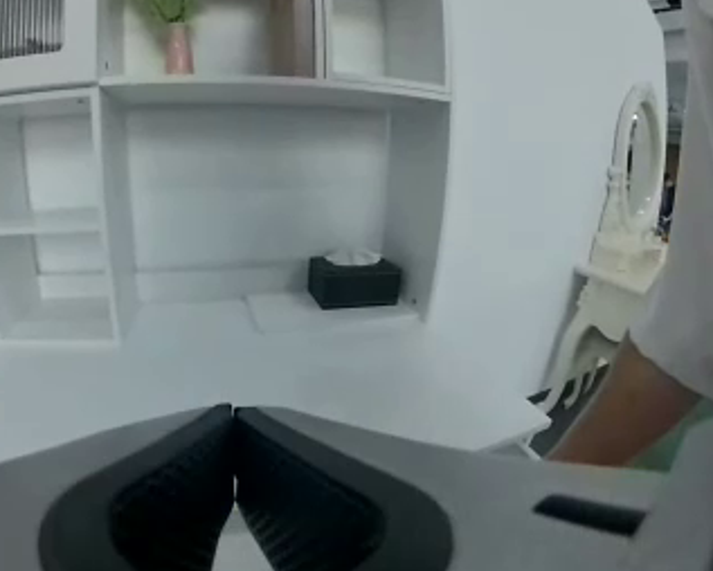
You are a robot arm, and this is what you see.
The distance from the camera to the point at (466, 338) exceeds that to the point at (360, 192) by 39.2 centimeters.
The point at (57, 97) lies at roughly 34.8 centimeters from the camera.
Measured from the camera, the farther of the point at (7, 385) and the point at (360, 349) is the point at (360, 349).
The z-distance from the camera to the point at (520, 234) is 124.6 centimeters.
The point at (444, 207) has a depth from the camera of 76.8 centimeters.
